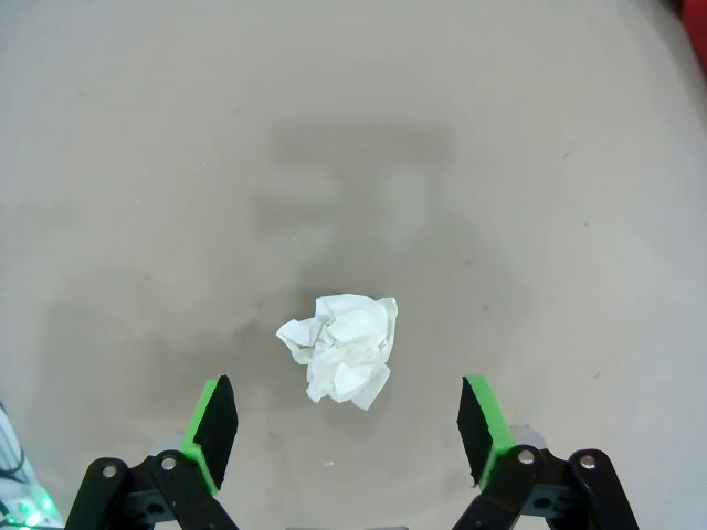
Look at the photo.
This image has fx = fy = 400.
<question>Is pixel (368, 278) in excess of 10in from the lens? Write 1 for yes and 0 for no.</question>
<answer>0</answer>
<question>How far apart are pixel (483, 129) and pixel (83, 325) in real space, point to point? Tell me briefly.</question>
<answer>8.9in</answer>
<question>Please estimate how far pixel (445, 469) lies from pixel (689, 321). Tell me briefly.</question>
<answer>Just about 7.4in.</answer>
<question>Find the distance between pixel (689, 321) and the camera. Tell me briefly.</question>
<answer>About 7.7in from the camera.</answer>
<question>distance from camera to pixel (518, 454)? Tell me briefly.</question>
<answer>Close to 3.5in.</answer>
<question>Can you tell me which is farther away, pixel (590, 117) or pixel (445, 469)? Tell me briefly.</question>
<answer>Pixel (445, 469), I'd say.</answer>
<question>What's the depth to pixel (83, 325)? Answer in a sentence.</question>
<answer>It's 7.1in away.</answer>
